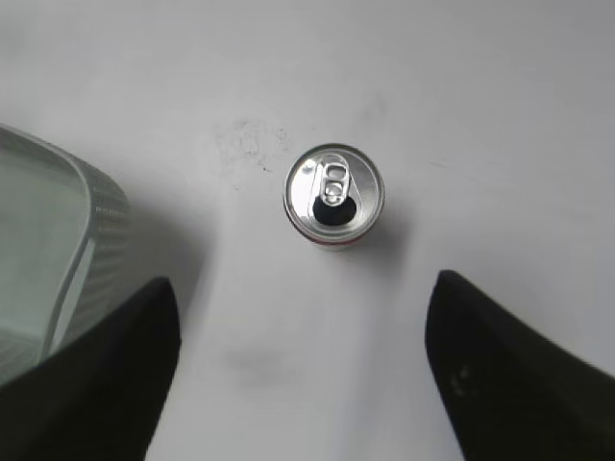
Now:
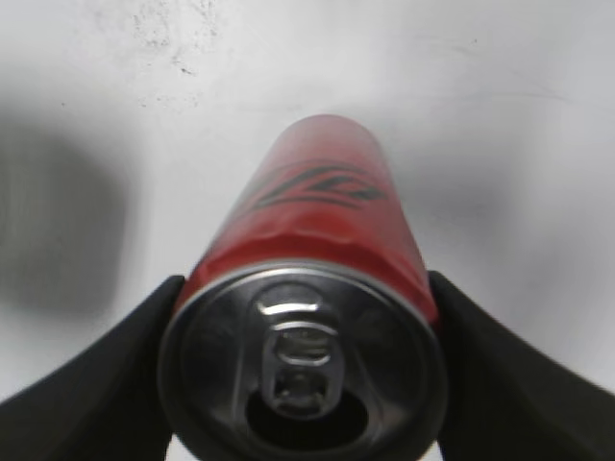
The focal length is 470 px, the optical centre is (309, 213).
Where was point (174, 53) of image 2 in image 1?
[260, 159]
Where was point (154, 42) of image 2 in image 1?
[249, 153]
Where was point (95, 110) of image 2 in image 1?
[205, 192]
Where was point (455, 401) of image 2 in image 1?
on the gripper
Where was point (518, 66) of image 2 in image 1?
[474, 173]
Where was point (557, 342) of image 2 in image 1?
hidden
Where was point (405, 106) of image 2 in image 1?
[403, 195]
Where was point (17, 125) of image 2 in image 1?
[153, 199]
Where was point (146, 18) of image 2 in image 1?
[246, 139]
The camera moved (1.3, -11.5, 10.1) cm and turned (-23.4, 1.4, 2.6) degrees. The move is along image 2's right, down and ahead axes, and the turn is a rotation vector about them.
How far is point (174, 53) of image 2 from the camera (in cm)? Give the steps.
In image 1: (260, 159)
Lens distortion: small
Without the rotation = (260, 159) rotated by (23.4, -1.4, -2.6) degrees = (233, -55)
Shift in y = -55 - 53 = -108 px
Pixels from centre = -55 - 213 = -268 px
Depth = (focal length · move down - pixels from centre · move ahead) / shift = (470 · (-11.5) - (-268) · 10.1) / (-108) = (-5405 - (-2706.8)) / (-108) = -2698.2 / (-108) = 25.0 cm
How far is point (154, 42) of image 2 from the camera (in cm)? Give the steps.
In image 1: (249, 153)
Lens distortion: small
Without the rotation = (249, 153) rotated by (23.4, -1.4, -2.6) degrees = (219, -63)
Shift in y = -63 - 42 = -105 px
Pixels from centre = -63 - 213 = -276 px
Depth = (focal length · move down - pixels from centre · move ahead) / shift = (470 · (-11.5) - (-276) · 10.1) / (-105) = (-5405 - (-2787.6)) / (-105) = -2617.4 / (-105) = 24.9 cm
